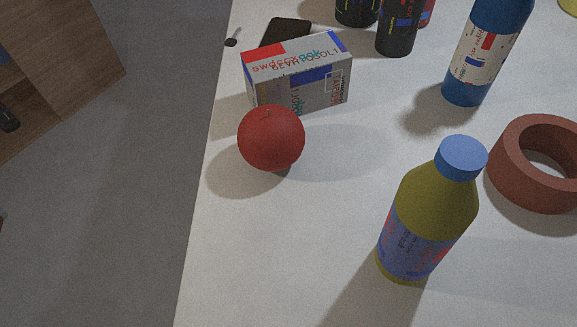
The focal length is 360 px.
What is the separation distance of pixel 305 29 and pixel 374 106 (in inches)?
7.76

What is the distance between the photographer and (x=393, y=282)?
0.367m

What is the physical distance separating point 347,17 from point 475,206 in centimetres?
43.6

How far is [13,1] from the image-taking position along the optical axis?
1129 millimetres

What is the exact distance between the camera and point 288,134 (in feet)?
1.317

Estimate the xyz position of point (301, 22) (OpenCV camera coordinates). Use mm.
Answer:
(23, -239, 621)

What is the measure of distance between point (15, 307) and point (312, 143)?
1067 millimetres

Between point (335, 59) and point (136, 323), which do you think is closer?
point (335, 59)

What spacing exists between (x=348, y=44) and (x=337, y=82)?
5.81 inches

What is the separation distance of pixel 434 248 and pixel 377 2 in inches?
17.41

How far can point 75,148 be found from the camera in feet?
4.479

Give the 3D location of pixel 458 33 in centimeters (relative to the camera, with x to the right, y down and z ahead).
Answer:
(28.1, -21.3, 60.0)

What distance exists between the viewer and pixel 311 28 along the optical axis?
0.624 meters

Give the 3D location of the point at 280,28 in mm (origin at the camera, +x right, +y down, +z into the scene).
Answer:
(-13, -227, 614)

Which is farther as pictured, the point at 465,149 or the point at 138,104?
the point at 138,104

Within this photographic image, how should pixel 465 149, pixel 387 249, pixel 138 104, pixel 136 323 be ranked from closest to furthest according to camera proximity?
pixel 465 149 → pixel 387 249 → pixel 136 323 → pixel 138 104

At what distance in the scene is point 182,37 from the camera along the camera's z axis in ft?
5.733

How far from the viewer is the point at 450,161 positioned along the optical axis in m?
0.232

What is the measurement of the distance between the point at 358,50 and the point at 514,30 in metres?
0.228

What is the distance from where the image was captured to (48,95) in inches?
53.11

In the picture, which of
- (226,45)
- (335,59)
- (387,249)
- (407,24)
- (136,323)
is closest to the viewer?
(387,249)

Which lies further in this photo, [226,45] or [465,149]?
[226,45]

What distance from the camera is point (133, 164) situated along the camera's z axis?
1312 mm
